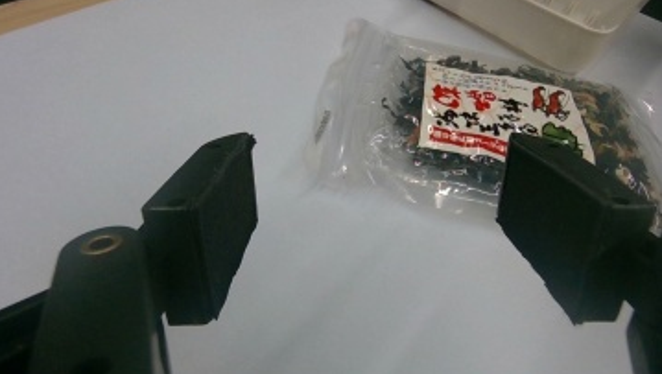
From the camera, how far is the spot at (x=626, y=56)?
15.8 inches.
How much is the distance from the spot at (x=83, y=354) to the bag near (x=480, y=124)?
10.7 inches.
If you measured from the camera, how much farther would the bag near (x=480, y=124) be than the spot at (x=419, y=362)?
3.1 inches.
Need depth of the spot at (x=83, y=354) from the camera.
2.1 inches.
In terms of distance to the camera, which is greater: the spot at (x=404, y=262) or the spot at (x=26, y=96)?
The spot at (x=26, y=96).
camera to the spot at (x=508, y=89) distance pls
12.1 inches.
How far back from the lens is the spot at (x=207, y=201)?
3.1 inches.
